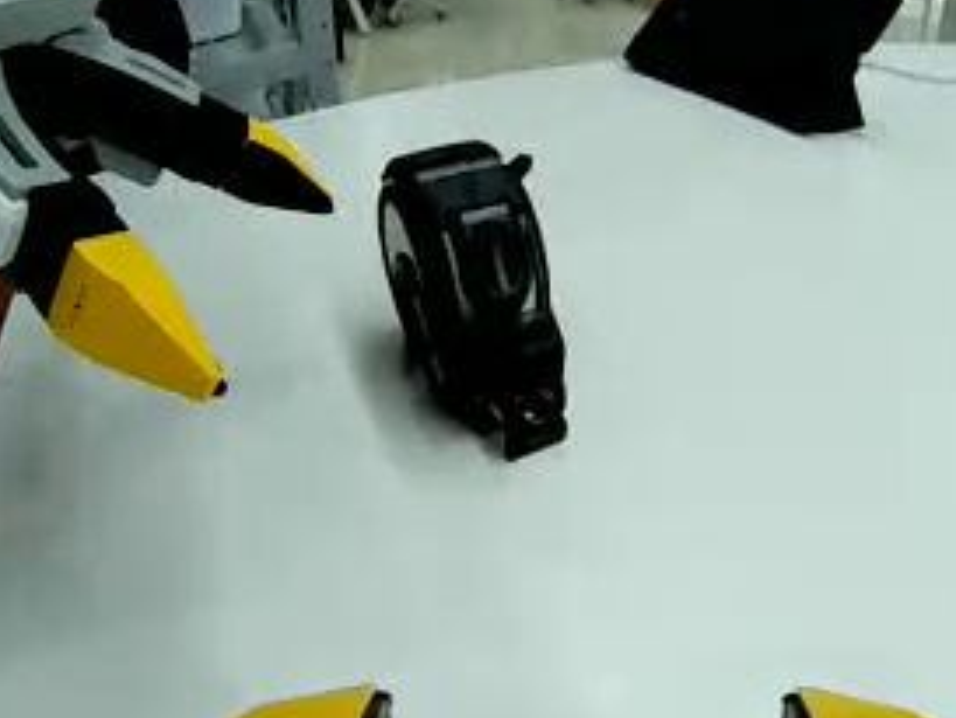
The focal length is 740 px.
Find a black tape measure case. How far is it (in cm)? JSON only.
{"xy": [463, 253], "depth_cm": 23.5}
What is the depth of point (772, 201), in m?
0.43
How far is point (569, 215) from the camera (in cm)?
40.7
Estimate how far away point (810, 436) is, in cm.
26.4
